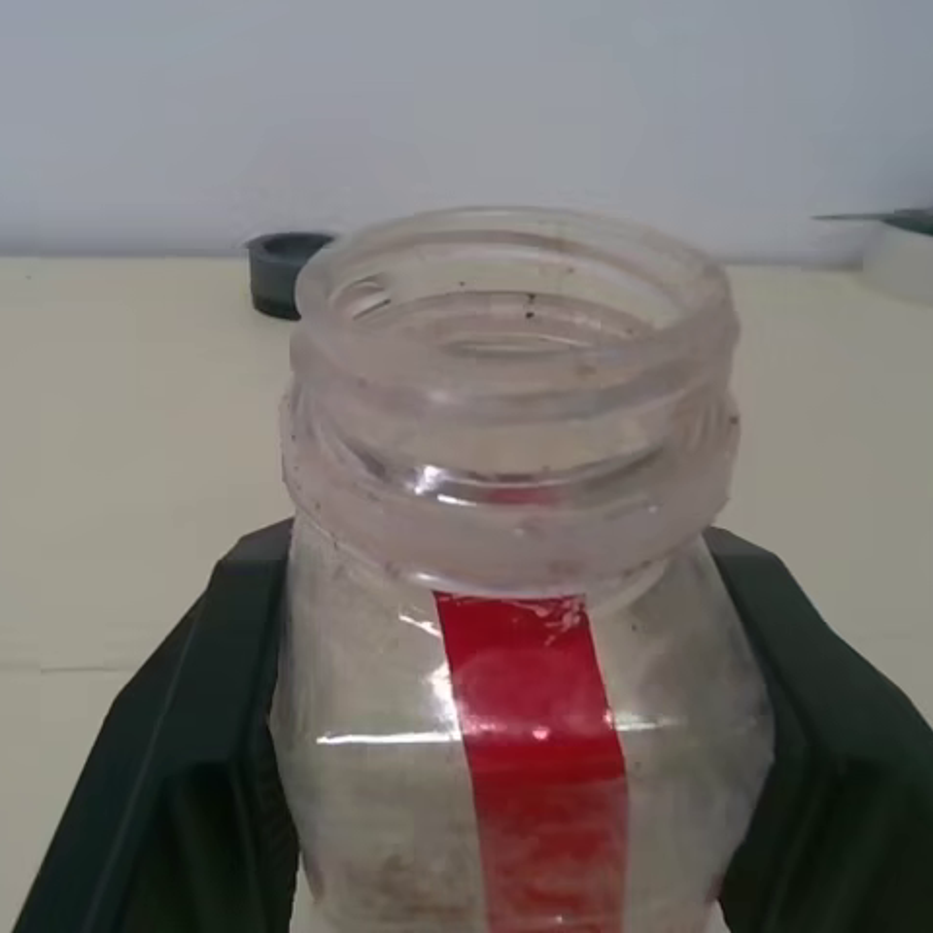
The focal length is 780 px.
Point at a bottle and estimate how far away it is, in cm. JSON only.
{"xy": [523, 720], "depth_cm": 6.1}
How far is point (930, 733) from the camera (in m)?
0.06
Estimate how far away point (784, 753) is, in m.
0.06
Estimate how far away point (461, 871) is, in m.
0.06
